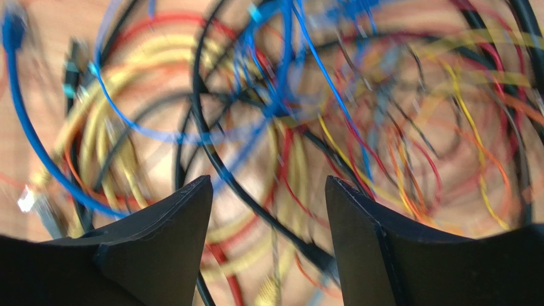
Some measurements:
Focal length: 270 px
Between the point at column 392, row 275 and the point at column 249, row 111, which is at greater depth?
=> point at column 249, row 111
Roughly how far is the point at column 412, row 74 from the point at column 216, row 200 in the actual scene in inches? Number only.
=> 6.3
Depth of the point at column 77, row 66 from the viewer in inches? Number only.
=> 8.3
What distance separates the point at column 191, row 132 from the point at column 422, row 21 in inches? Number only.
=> 6.7
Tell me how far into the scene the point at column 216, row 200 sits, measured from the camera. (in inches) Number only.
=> 8.1
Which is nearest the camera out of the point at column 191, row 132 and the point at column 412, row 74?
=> point at column 412, row 74
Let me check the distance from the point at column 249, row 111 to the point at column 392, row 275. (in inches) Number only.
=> 5.9
